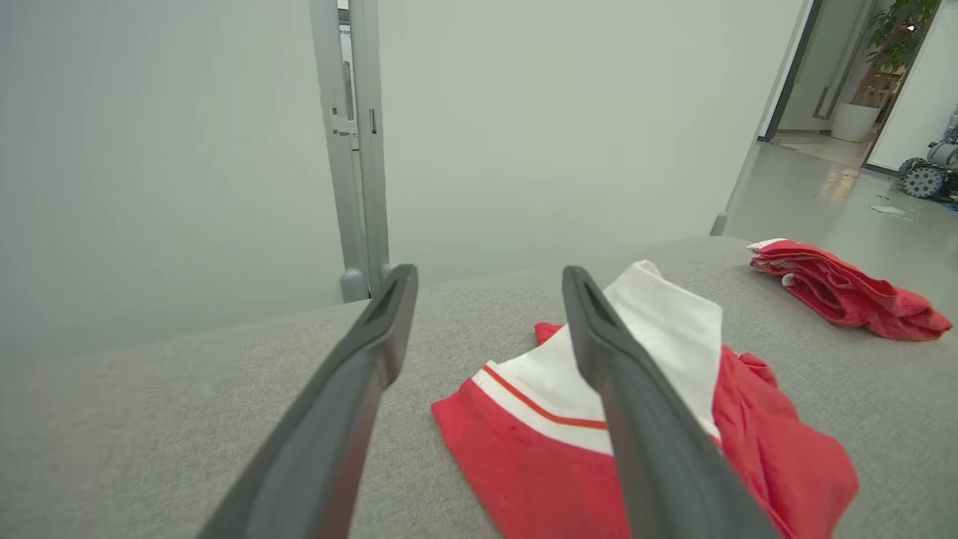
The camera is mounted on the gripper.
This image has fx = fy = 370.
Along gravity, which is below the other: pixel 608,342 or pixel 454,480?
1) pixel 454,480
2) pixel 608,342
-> 1
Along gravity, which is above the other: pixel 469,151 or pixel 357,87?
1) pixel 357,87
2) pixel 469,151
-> 1
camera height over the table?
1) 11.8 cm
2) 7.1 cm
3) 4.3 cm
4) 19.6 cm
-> 4
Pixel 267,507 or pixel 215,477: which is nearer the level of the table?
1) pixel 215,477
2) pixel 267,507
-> 1
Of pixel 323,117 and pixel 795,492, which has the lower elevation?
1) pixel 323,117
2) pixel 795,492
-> 2
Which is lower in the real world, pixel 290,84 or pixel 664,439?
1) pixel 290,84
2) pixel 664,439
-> 2
